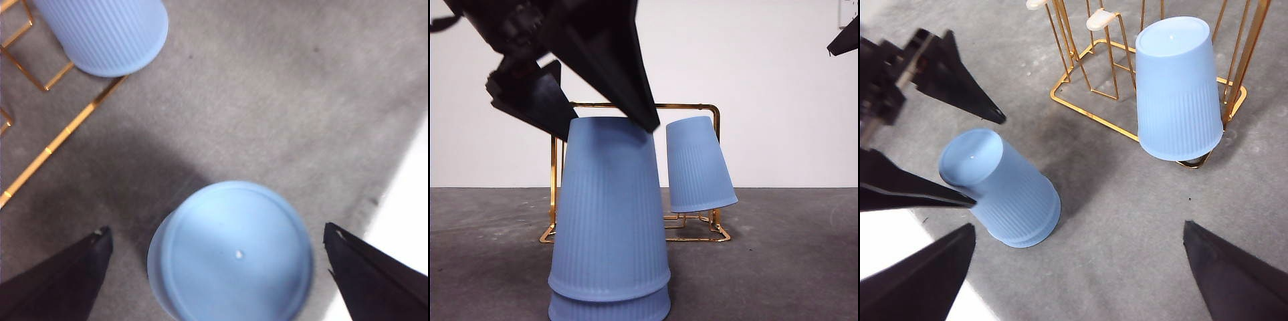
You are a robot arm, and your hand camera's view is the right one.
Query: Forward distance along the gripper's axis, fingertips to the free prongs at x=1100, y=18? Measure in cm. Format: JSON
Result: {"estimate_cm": 18.8}
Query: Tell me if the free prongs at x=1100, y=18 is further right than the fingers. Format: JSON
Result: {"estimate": true}
